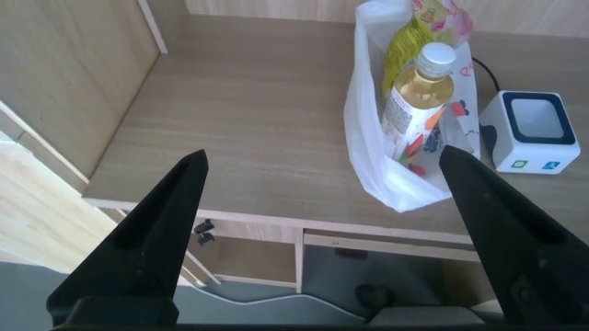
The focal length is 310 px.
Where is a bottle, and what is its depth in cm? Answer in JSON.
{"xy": [421, 91], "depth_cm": 35.9}
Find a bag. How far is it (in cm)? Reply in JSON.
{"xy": [406, 189], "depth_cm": 35.8}
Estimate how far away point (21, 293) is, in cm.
109.1
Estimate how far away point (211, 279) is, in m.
1.063
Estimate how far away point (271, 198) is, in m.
0.437
